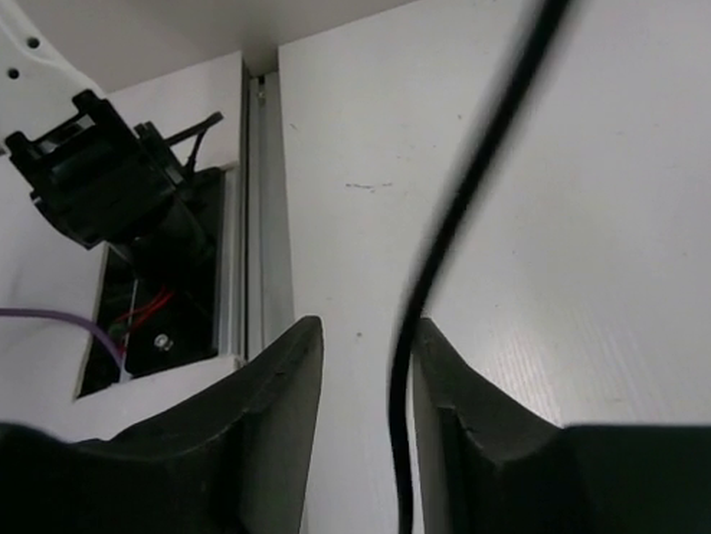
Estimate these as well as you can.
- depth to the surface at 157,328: 43.0 cm.
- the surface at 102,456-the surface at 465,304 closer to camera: The surface at 102,456.
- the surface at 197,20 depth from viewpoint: 60.5 cm.
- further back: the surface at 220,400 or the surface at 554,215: The surface at 554,215.
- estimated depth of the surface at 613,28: 49.2 cm.
